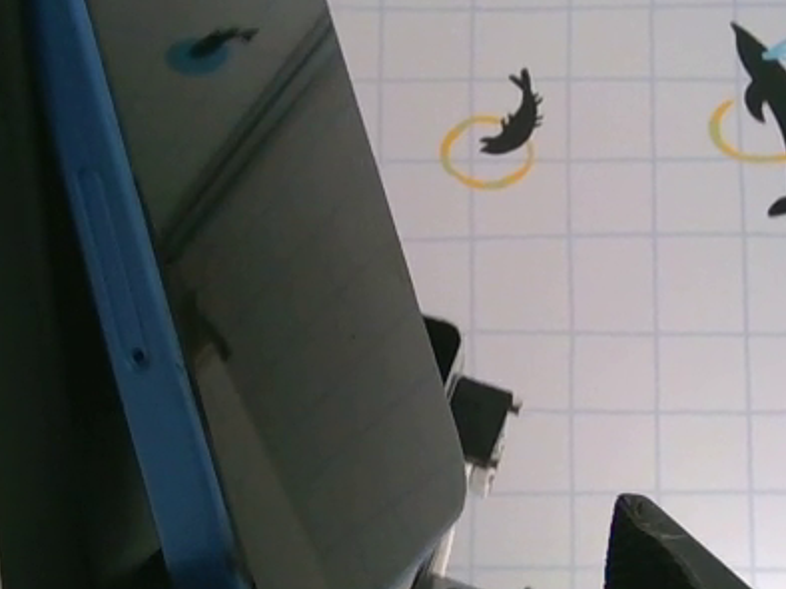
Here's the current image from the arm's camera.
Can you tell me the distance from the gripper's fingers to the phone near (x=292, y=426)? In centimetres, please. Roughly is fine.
2cm in a straight line.
